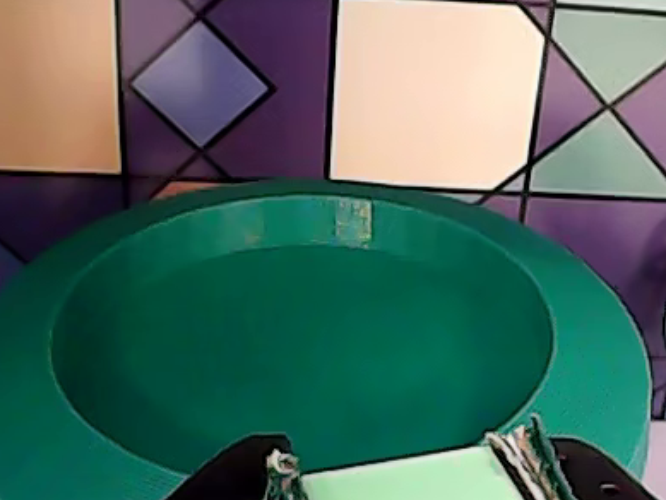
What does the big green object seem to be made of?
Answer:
It seems to be made of plastic.
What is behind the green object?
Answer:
A wall with a colorful geometric tile pattern
From the viewpoint of this shot, is the point at <105, 31> under 0.63m away? Answer yes or no.
Answer:
Yes.
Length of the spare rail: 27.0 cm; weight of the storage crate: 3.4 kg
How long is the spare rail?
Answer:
The spare rail is 27.0 cm long.
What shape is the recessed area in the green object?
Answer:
It is round, and looks like an oval from this angle.
What distance is the point at <84, 194> from the camera at in metres?
Answer:
0.361
